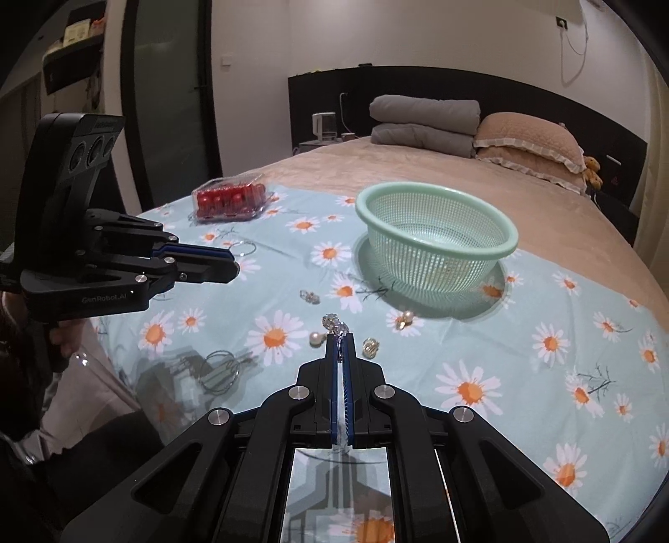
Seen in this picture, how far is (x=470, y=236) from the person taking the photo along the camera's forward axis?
0.351 m

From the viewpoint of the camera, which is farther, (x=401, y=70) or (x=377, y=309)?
(x=401, y=70)

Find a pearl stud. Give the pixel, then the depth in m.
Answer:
(404, 318), 0.254 m

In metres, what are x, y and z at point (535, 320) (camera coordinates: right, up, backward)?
(0.237, -0.050, -0.229)

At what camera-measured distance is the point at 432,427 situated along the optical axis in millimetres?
66

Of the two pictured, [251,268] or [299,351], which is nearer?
[299,351]

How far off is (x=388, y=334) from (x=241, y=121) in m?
2.134

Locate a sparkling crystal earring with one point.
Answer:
(332, 323)

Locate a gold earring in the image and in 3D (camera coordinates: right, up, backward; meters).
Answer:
(370, 347), at (0.034, -0.063, -0.227)

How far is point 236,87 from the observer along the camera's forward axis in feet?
4.965

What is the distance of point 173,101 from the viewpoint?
1.176 m

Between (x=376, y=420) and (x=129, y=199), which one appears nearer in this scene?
(x=376, y=420)

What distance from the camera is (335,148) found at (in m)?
1.149

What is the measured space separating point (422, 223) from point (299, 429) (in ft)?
1.263

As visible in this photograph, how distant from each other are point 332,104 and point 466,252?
7.011 ft

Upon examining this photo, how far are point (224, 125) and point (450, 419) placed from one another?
214.8cm

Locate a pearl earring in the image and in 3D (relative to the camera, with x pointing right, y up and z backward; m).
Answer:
(315,337), at (-0.016, -0.055, -0.235)

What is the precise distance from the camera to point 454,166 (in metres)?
0.846

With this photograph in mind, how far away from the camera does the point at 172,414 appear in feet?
0.594

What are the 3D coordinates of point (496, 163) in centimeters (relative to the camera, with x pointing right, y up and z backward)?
(88.4, 62.3, -108.7)

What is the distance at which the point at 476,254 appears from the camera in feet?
0.687
